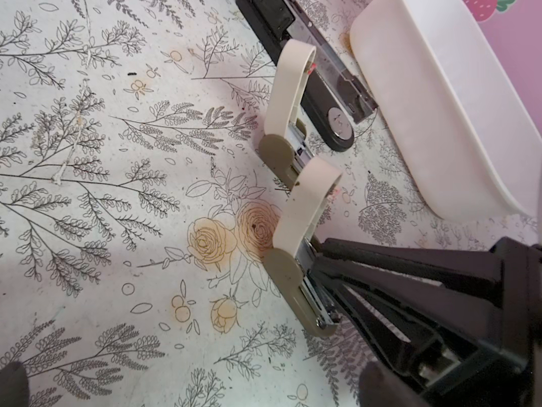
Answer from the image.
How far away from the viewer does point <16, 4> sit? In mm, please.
160 millimetres
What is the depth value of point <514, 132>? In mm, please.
436 millimetres
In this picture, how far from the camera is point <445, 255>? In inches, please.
7.8 inches
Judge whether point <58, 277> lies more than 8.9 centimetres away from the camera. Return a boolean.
True
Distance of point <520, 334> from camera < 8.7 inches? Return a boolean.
True
